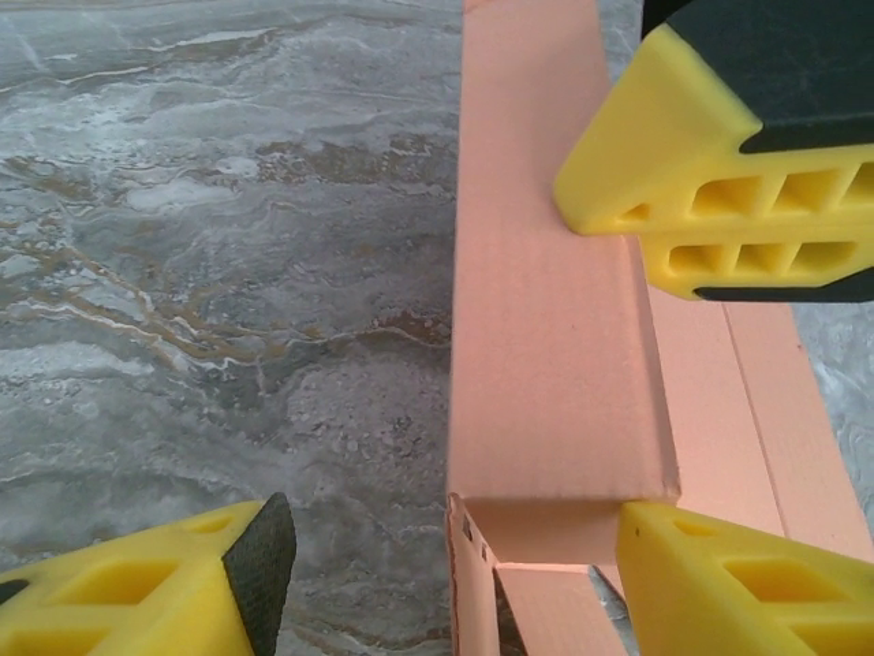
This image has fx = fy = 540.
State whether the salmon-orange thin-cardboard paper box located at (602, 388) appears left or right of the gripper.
right

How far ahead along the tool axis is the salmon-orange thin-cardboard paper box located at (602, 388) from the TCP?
roughly 1.4 centimetres

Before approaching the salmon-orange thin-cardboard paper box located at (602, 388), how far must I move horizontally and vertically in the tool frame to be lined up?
right: 2.7 centimetres, up: 2.0 centimetres

